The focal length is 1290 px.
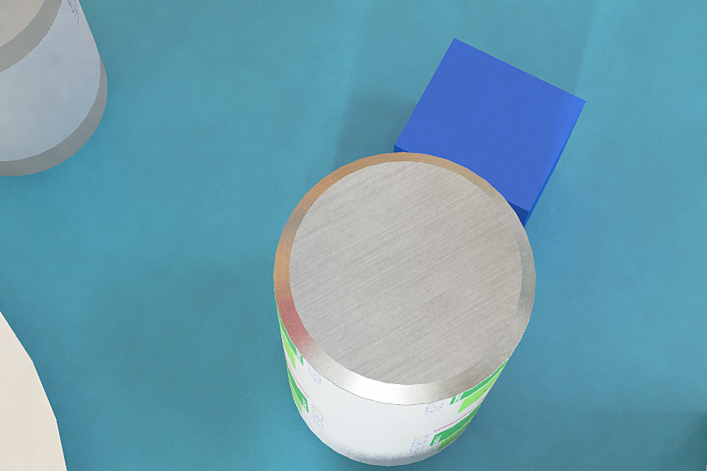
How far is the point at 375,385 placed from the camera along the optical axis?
1.026 feet

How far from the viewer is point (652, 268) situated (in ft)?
1.474

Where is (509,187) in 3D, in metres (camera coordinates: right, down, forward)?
(0.048, -0.015, 0.397)

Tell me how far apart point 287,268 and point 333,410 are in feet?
0.168

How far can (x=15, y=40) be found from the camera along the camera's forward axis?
1.224 ft

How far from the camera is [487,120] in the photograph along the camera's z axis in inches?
15.90

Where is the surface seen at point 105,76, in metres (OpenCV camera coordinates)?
(-0.089, -0.057, 0.466)

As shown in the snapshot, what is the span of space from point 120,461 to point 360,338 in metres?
0.145

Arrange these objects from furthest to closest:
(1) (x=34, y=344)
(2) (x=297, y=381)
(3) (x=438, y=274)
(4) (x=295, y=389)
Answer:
(1) (x=34, y=344) > (4) (x=295, y=389) > (2) (x=297, y=381) > (3) (x=438, y=274)

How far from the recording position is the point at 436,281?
320 mm

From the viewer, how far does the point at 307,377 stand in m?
0.338

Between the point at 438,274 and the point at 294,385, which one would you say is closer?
the point at 438,274

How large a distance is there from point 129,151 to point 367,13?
10.1 cm

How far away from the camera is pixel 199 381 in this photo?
0.435 metres

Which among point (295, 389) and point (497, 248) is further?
point (295, 389)

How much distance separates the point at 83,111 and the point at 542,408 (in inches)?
7.32

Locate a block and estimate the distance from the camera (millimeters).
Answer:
[493, 124], 403 millimeters

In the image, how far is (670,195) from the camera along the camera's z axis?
458mm
